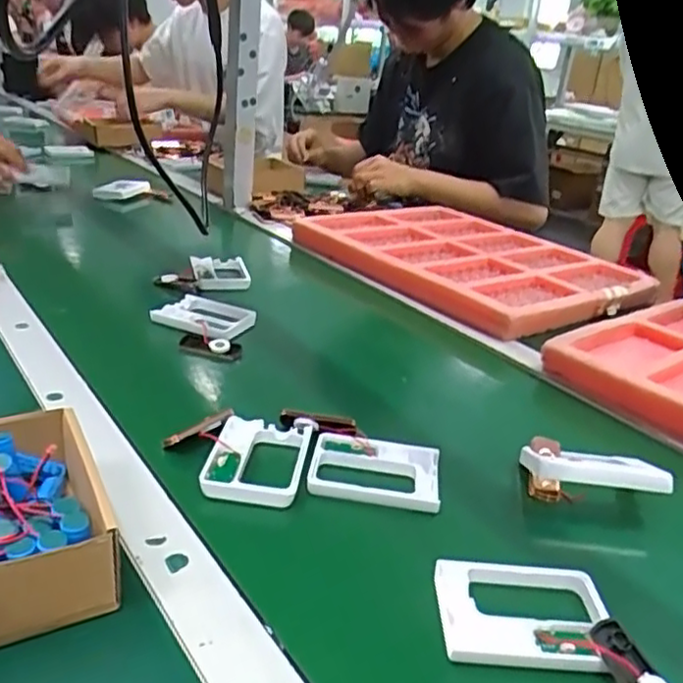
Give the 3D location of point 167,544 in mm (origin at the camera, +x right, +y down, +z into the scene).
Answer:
(-106, 123, 408)

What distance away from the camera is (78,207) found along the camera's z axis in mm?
1189

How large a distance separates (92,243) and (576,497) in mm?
1033

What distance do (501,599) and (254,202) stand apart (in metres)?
0.913

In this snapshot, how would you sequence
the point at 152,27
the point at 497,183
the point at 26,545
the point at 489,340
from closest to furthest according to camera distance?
the point at 26,545 < the point at 489,340 < the point at 497,183 < the point at 152,27

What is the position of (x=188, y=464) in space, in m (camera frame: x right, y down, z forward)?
(-0.114, 0.092, 0.503)

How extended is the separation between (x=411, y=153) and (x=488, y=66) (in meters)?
0.262

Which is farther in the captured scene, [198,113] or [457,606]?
[198,113]

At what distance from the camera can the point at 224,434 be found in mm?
519

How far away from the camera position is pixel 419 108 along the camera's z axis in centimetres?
146.1

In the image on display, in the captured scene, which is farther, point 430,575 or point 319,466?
point 319,466

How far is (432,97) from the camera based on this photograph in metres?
1.423

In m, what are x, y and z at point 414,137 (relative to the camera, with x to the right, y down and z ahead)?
(0.158, -0.441, 1.458)

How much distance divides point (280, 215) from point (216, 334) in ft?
1.696

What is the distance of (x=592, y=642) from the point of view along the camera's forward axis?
0.361 metres

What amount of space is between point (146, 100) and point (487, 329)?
1.269m

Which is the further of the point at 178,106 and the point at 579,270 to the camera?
the point at 178,106

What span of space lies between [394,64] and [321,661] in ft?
4.562

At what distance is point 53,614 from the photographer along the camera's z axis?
338 mm

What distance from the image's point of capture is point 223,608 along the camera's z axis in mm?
372

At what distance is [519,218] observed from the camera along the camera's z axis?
131.8 cm

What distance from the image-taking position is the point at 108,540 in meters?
0.340

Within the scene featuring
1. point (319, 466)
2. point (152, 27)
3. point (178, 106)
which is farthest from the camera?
point (152, 27)
